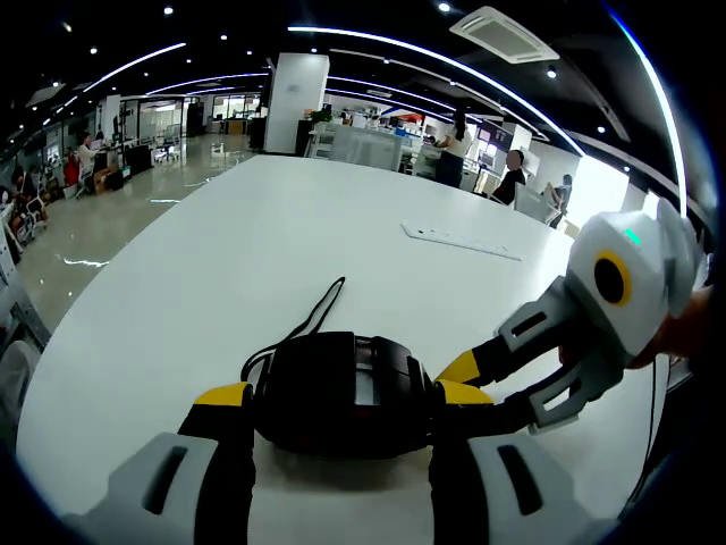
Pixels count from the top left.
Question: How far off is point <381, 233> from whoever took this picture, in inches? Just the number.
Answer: 15.4

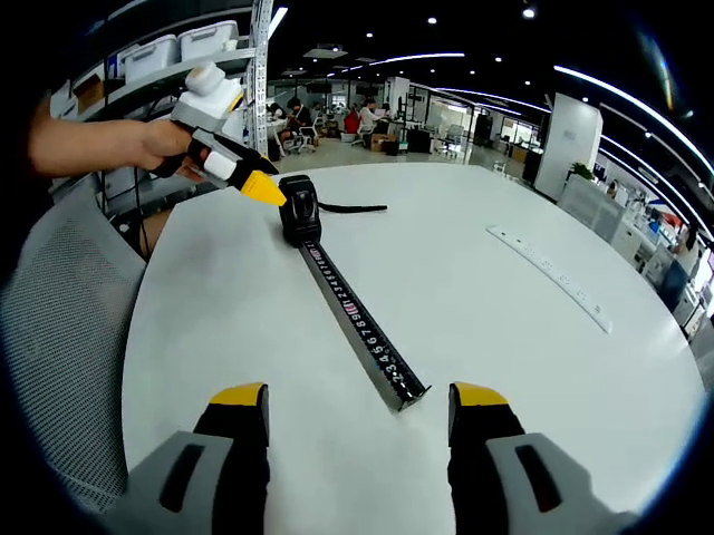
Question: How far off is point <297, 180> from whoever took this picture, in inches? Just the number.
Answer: 11.3

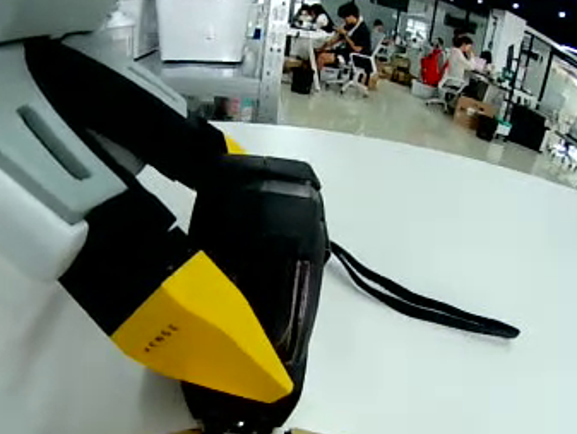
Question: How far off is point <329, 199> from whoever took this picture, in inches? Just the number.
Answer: 11.4

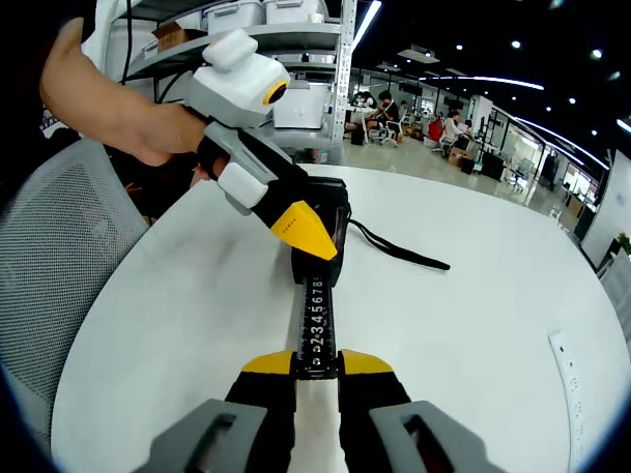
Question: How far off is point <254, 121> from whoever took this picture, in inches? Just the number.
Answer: 7.0

